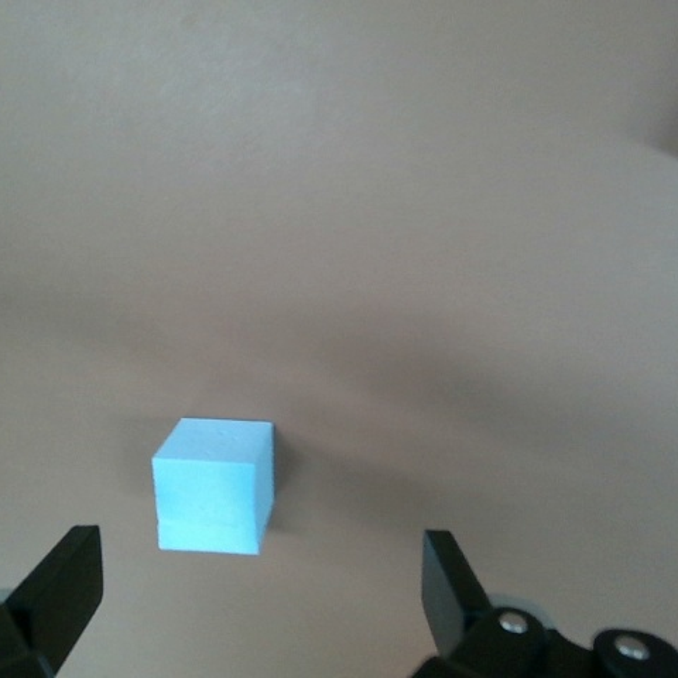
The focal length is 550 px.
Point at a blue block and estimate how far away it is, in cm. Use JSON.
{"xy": [212, 466], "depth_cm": 29.7}
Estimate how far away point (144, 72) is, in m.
0.312
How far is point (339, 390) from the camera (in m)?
0.349
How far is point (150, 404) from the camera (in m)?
0.362
